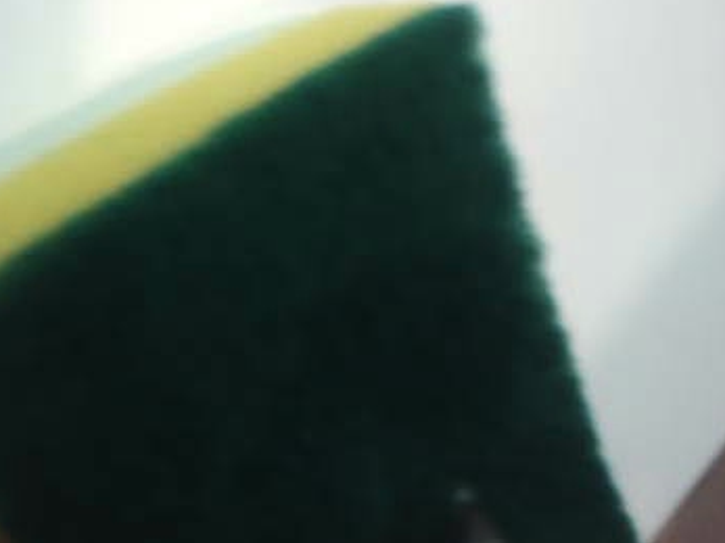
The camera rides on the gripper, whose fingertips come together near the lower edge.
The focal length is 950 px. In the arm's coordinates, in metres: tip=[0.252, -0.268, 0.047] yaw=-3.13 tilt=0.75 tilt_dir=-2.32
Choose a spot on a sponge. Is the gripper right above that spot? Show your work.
Sponge: at (278, 345)
Spot straight below the gripper: (182, 522)
Error right in the image ≈ 0.011 m
Error up in the image ≈ 0.018 m
Image right, in the arm's axes = (cos(yaw), sin(yaw)) = (cos(-3.13), sin(-3.13)) = (-1.000, -0.012)
Image up, in the arm's axes = (-sin(yaw), cos(yaw)) = (0.012, -1.000)
Move = error right * image right + error up * image up = 0.011 * (-1.000, -0.012) + 0.018 * (0.012, -1.000) = (-0.011, -0.018) m
Target = tip + move = (0.252, -0.268) + (-0.011, -0.018) = (0.241, -0.286) m
Length of the move = sqrt((-0.011)^2 + (-0.018)^2) = 0.021 m
Lined up (within 0.02 m)? 0.021 >= 0.02, so no
